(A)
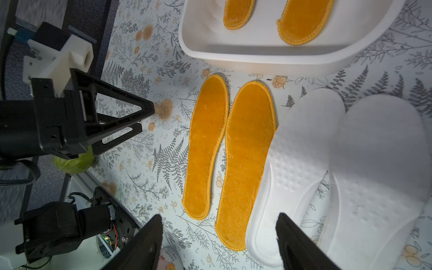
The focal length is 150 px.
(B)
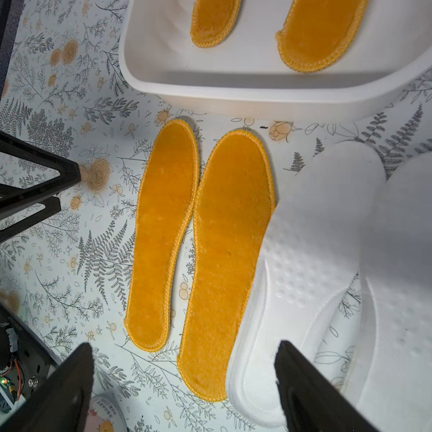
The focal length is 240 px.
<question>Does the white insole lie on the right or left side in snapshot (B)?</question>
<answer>Right.</answer>
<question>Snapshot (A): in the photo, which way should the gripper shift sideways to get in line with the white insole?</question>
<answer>Right.</answer>
